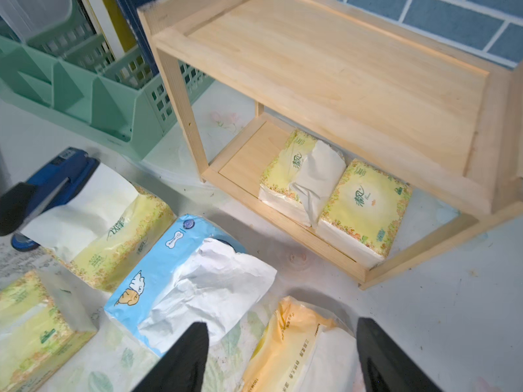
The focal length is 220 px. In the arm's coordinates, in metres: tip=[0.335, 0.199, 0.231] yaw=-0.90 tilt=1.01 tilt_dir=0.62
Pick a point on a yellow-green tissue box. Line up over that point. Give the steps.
Yellow-green tissue box: at (362, 215)
Where the gripper would land: (264, 340)
Offset right in the picture ≈ 0.123 m
Offset up in the picture ≈ 0.135 m
Picture right, in the arm's axes = (cos(yaw), sin(yaw)) = (cos(-0.90), sin(-0.90)) = (0.622, -0.783)
Picture up, in the arm's axes = (-sin(yaw), cos(yaw)) = (0.783, 0.622)
Move = offset right × picture right + offset up × picture up = 0.123 × (0.622, -0.783) + 0.135 × (0.783, 0.622) = (0.182, -0.012) m
Target = tip + move = (0.335, 0.199) + (0.182, -0.012) = (0.517, 0.187) m
Length of the move = √(0.182² + (-0.012)²) = 0.182 m
Lined up to begin with (within 0.02 m)? 0.182 ≥ 0.02, so no
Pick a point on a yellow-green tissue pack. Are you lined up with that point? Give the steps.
Yellow-green tissue pack: at (107, 260)
Where the gripper would land: (264, 340)
Offset right in the picture ≈ -0.197 m
Offset up in the picture ≈ 0.076 m
Picture right, in the arm's axes = (cos(yaw), sin(yaw)) = (cos(-0.90), sin(-0.90)) = (0.622, -0.783)
Picture up, in the arm's axes = (-sin(yaw), cos(yaw)) = (0.783, 0.622)
Move = offset right × picture right + offset up × picture up = -0.197 × (0.622, -0.783) + 0.076 × (0.783, 0.622) = (-0.063, 0.202) m
Target = tip + move = (0.335, 0.199) + (-0.063, 0.202) = (0.272, 0.401) m
Length of the move = √((-0.063)² + 0.202²) = 0.212 m
Lined up (within 0.02 m)? 0.212 ≥ 0.02, so no
